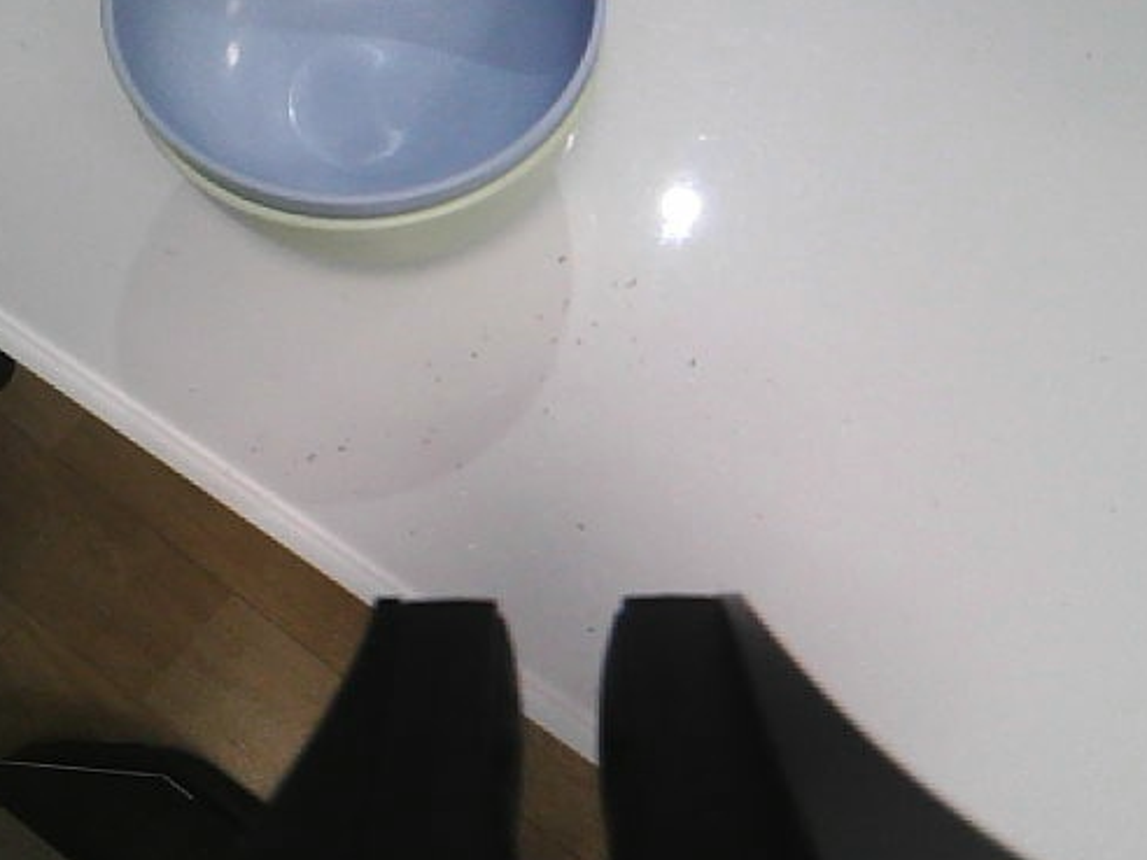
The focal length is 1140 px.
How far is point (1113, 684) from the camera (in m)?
0.305
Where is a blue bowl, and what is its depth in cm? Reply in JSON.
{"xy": [353, 26], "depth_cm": 37.0}
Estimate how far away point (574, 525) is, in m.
0.325
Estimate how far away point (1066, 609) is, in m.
0.313
